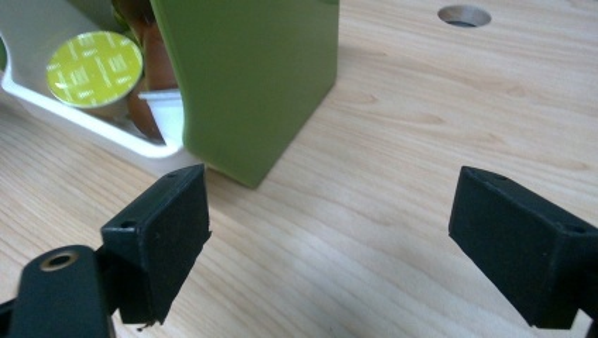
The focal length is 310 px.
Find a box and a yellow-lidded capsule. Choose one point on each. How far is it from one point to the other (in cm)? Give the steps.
Box: at (255, 78), depth ≈ 14.3 cm
Yellow-lidded capsule: at (95, 68), depth ≈ 17.9 cm
Offset across the image ≈ 10.1 cm
Depth offset = 17.9 - 14.3 = 3.6 cm
Distance = √(offset across the image² + depth offset²) = √(10.1² + 3.6²) = 10.7 cm
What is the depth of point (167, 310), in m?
0.067
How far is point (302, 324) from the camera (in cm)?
13.7
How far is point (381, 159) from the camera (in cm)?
19.4
